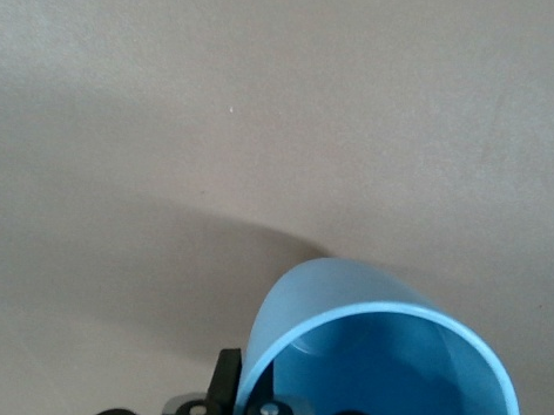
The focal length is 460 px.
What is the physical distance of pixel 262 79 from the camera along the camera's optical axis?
21.4cm

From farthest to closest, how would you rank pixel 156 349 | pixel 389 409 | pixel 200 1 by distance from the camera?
pixel 156 349
pixel 200 1
pixel 389 409

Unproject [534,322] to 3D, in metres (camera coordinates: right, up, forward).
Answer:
(0.134, -0.060, 0.234)

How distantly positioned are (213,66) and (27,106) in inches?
3.53

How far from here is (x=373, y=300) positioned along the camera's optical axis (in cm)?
12.8

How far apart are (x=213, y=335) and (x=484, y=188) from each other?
6.08 inches

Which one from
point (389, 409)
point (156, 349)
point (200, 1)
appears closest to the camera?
point (389, 409)

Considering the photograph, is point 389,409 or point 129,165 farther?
point 129,165

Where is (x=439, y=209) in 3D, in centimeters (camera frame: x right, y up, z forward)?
(8.0, -0.1, 22.4)

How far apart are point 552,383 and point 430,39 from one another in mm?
191

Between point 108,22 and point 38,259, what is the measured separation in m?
0.12

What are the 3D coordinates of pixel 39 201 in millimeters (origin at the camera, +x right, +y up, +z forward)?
(-116, 3, 220)

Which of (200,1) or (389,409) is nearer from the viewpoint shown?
(389,409)

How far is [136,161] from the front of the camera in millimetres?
218

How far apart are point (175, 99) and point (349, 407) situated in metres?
0.16

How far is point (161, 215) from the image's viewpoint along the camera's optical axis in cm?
22.2

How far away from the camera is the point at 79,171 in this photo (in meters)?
0.22

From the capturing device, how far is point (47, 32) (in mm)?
209

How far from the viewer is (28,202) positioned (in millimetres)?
220

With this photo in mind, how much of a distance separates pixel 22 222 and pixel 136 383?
10.1 cm

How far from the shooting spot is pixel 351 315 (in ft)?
0.73

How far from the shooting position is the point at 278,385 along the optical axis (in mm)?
189
